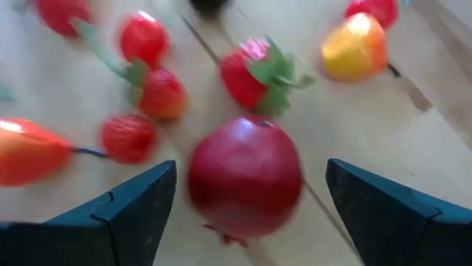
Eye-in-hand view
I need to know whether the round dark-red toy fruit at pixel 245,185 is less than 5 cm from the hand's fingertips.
Yes.
